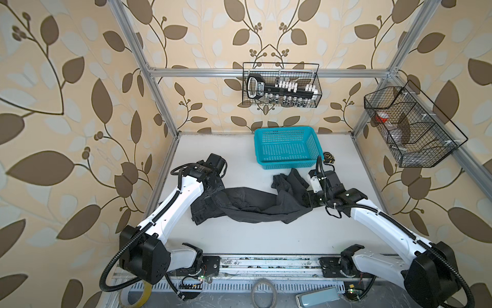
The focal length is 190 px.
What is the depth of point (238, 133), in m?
1.246
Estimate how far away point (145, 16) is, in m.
0.775
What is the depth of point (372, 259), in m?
0.577
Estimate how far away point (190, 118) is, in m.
1.180
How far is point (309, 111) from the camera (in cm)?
113.5
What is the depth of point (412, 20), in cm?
78.0
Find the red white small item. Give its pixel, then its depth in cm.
(382, 118), 82.3 cm
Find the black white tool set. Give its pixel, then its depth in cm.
(256, 88), 86.5 cm
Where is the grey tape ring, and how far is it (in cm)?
(264, 279), 73.5 cm
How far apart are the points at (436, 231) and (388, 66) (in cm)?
75.0
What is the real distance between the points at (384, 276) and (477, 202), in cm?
38.2
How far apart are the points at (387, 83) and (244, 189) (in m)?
0.902
